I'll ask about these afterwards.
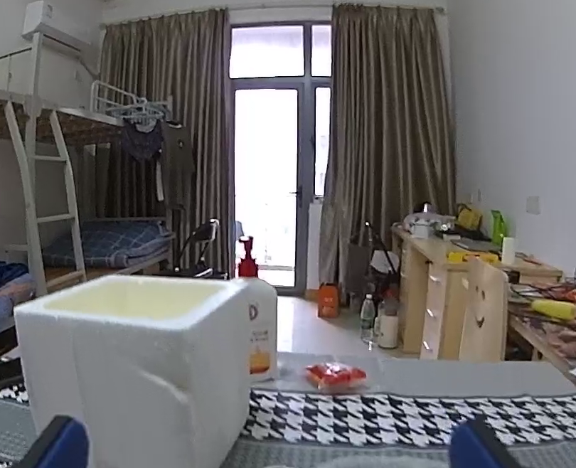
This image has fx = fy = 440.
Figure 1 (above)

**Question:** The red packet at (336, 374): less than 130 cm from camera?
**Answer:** Yep.

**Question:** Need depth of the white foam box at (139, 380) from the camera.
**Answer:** 30 cm.

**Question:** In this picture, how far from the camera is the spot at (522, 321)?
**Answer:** 87 cm.

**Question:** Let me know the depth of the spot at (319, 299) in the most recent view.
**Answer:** 346 cm.

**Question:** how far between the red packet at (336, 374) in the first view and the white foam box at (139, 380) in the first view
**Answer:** 31 cm.

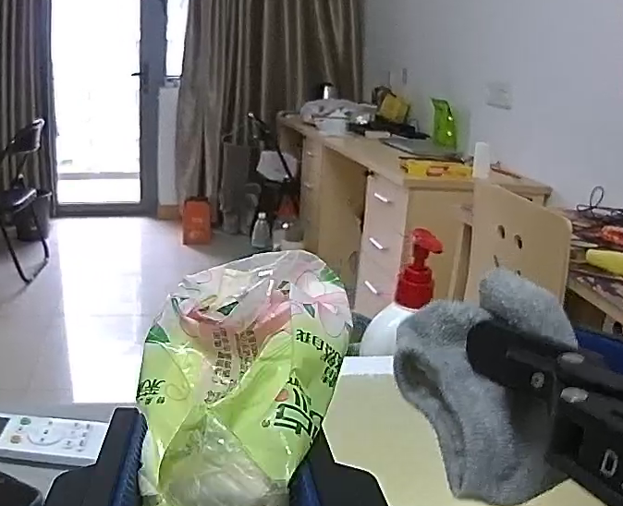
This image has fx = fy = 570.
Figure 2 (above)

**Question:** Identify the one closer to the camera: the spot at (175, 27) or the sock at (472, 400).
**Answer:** The sock at (472, 400).

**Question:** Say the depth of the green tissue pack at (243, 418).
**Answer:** 10 cm.

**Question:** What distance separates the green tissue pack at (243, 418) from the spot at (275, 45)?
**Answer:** 358 cm.

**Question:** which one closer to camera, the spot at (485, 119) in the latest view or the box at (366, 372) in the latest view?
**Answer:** The box at (366, 372) in the latest view.

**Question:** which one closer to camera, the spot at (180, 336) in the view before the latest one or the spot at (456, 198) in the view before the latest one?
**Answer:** The spot at (180, 336) in the view before the latest one.

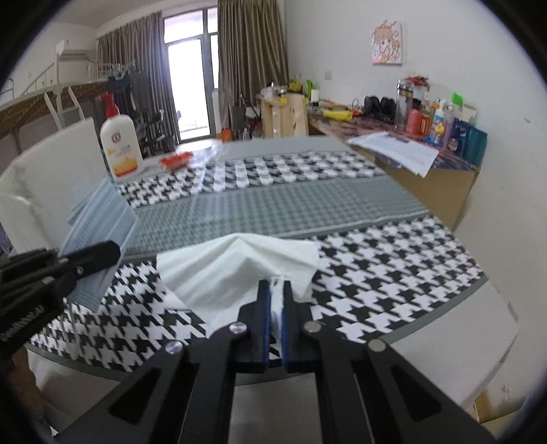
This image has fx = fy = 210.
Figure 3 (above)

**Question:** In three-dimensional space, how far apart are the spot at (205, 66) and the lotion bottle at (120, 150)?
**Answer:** 354 cm.

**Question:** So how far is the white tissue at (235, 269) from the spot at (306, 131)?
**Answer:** 79 cm.

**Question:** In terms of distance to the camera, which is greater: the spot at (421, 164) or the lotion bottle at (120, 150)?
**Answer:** The spot at (421, 164).

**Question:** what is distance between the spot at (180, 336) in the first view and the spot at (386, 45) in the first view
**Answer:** 390 cm.

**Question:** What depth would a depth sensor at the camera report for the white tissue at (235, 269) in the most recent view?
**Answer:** 11 cm.

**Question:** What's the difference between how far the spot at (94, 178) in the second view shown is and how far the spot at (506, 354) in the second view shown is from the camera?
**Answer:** 341 cm.

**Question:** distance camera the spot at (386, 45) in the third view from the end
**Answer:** 362 cm.

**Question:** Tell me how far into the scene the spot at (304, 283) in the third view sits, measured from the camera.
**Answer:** 13 cm.

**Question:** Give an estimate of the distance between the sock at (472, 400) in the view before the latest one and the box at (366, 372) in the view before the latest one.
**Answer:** 10 cm.

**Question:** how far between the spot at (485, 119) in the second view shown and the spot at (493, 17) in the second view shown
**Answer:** 43 cm.

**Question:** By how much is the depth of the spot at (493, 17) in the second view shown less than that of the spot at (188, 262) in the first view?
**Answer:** 145 cm.

